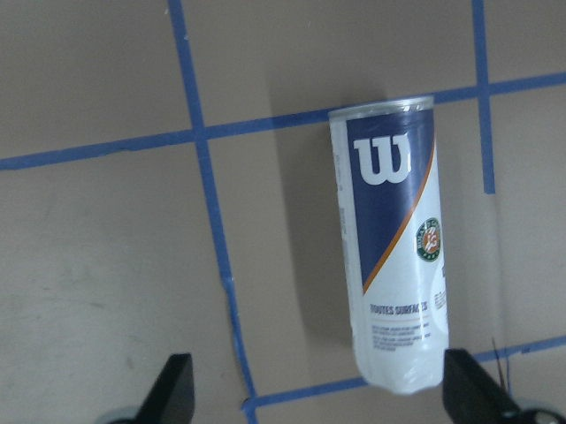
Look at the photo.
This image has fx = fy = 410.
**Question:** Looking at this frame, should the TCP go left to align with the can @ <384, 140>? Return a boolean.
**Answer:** false

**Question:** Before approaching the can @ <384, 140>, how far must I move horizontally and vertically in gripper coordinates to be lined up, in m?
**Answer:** right 0.052, up 0.093

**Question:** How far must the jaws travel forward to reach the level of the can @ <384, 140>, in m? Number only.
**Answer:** 0.117

